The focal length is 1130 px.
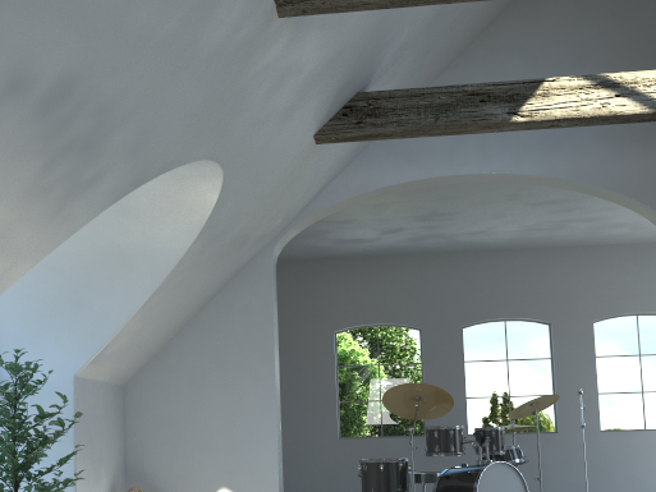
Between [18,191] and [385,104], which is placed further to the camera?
[385,104]

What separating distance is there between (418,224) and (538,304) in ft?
7.44

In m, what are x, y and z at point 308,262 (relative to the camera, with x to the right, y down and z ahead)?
(-0.22, 0.19, 12.77)

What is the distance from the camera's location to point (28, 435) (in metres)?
5.56

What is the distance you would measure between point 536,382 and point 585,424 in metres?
0.67

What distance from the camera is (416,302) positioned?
497 inches

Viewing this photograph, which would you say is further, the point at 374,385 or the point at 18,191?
the point at 374,385

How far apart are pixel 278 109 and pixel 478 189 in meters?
4.35

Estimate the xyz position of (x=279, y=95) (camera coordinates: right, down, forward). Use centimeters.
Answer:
(-23, -71, 537)

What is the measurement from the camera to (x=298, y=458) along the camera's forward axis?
12.4 metres

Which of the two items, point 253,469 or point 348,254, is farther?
point 348,254

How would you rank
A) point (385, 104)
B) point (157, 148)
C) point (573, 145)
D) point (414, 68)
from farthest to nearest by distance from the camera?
point (573, 145) > point (414, 68) > point (385, 104) > point (157, 148)

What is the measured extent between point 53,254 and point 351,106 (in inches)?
72.8

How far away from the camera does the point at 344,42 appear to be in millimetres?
5539

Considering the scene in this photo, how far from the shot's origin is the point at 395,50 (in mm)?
6365

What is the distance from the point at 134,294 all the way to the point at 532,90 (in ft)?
8.03

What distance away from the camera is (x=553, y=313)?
1251 cm

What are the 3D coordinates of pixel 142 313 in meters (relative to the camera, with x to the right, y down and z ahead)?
(-1.06, 0.39, 6.43)

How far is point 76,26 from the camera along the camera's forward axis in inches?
133

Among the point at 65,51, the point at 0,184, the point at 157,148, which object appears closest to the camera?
the point at 65,51

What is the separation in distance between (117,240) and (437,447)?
4.82 meters

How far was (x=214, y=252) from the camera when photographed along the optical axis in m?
6.63

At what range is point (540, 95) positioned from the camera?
6.33 m
